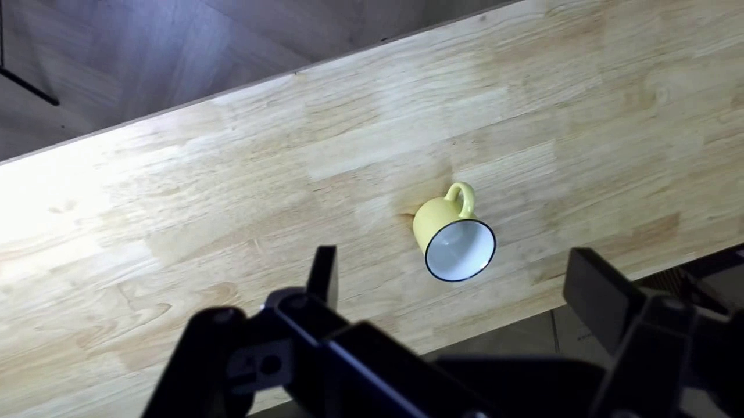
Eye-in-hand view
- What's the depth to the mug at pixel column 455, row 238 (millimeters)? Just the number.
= 623
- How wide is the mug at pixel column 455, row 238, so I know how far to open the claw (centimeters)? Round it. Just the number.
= 9
